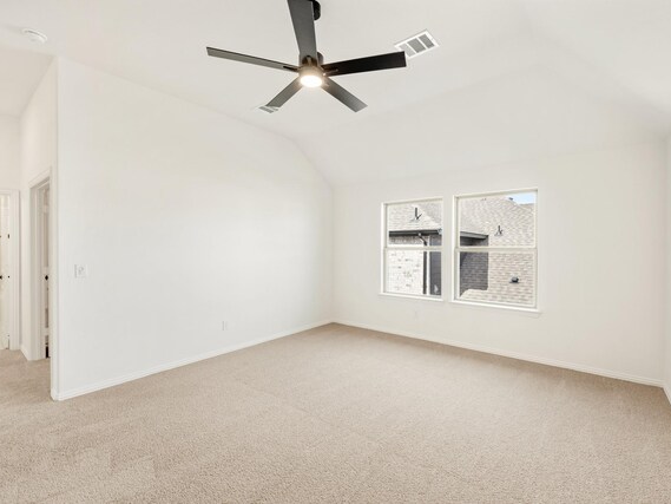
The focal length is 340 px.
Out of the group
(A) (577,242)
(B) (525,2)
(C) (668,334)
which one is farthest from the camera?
(A) (577,242)

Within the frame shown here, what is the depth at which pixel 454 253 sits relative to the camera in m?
4.83

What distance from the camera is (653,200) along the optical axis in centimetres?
330

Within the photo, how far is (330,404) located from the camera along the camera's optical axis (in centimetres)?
306

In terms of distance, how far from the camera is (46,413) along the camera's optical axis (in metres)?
2.95

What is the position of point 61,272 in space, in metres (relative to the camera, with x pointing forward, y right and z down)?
(3.20, -2.49, 0.18)

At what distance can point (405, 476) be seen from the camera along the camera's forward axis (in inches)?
82.2

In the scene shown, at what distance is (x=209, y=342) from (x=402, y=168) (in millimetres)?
3639

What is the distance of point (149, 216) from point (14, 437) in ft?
7.07

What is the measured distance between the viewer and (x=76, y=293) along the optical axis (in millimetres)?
3296

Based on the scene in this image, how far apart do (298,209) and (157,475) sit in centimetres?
405

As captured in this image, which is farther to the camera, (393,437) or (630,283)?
(630,283)

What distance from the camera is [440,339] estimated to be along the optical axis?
4.89 metres

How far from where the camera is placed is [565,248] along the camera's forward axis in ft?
12.6

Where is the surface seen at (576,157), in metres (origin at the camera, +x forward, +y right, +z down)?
(3.74, 2.75, -1.08)

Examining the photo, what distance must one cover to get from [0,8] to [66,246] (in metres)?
1.83

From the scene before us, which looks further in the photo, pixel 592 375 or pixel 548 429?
pixel 592 375

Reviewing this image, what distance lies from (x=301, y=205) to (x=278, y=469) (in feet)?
13.4

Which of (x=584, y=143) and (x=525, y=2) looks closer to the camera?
(x=525, y=2)

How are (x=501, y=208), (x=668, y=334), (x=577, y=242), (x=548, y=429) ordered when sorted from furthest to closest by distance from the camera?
(x=501, y=208)
(x=577, y=242)
(x=668, y=334)
(x=548, y=429)

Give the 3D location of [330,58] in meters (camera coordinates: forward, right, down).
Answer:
(2.96, -0.03, -1.69)

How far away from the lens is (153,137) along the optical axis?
12.6ft

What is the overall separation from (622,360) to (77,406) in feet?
17.5
